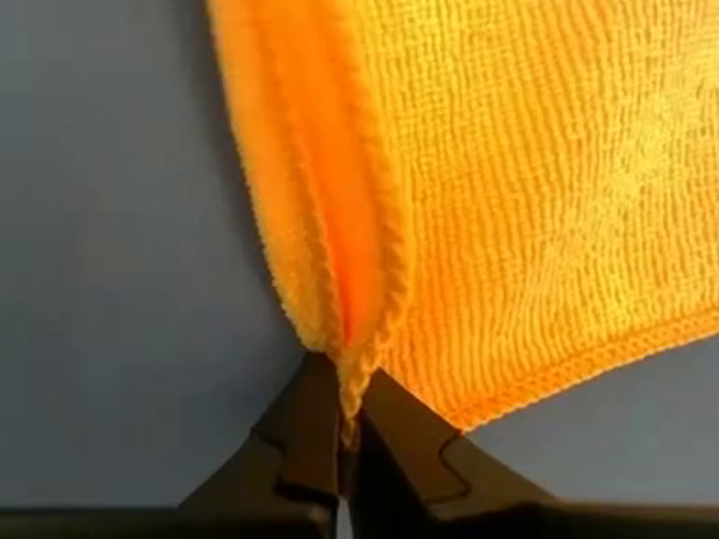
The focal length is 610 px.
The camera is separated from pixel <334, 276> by 4.3 inches.
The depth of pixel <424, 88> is 4.6 inches.
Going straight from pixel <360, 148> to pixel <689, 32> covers 3.1 inches.
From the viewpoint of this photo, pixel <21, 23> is 3.3 inches away.
